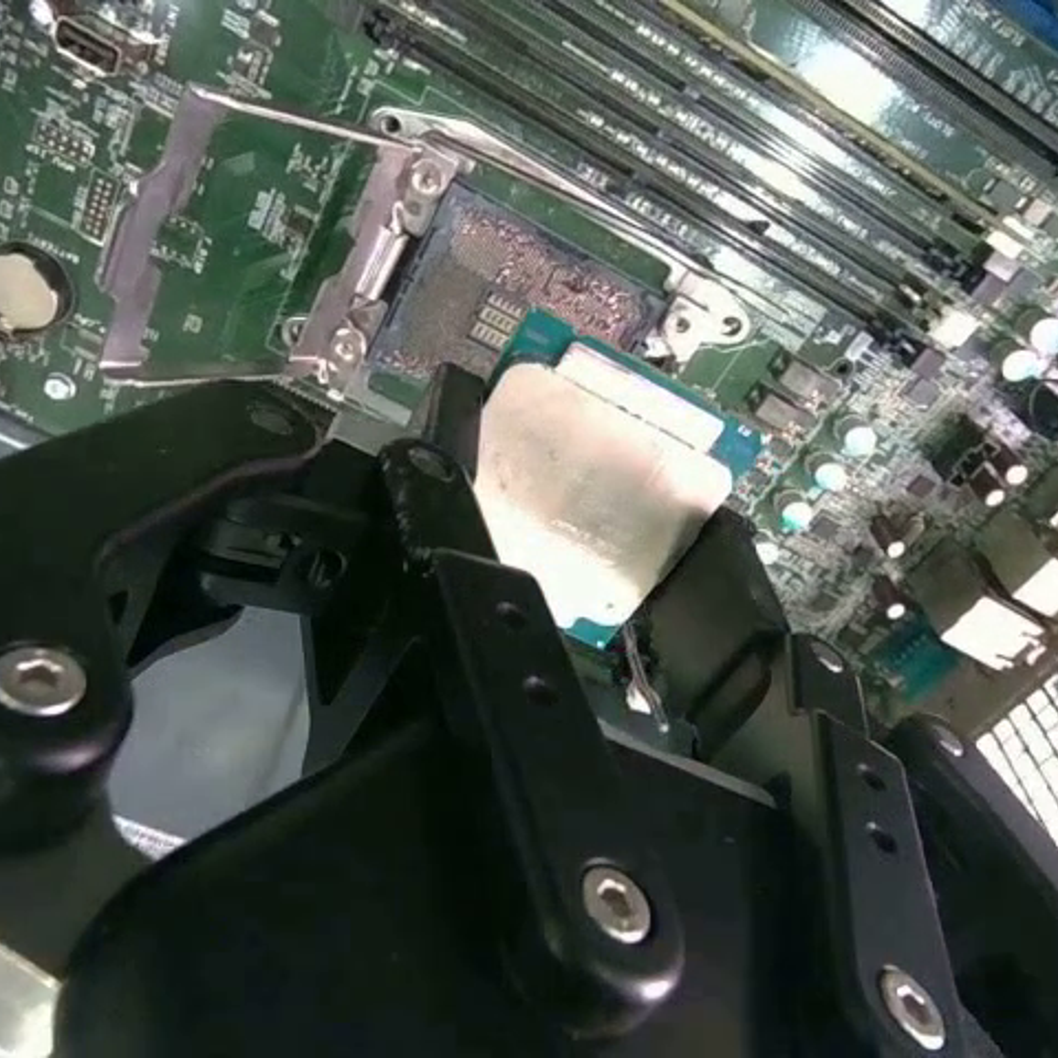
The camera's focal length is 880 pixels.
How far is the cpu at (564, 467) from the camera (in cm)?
15.3
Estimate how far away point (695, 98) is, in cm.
19.2
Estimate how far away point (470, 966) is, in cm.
6.3
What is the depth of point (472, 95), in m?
0.19
